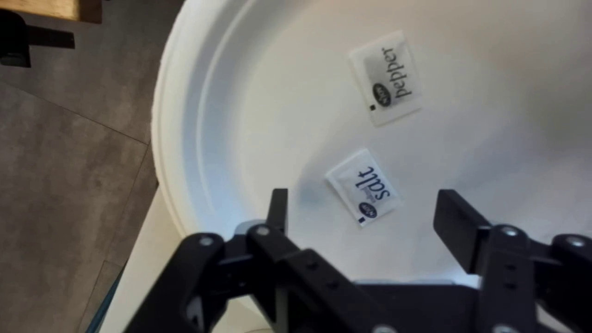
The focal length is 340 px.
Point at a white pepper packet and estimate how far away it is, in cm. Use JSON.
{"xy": [381, 61], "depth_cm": 16.0}
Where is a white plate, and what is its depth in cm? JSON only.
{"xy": [262, 119], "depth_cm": 16.6}
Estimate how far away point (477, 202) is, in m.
0.18
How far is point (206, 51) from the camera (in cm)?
14.7
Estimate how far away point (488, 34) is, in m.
0.16
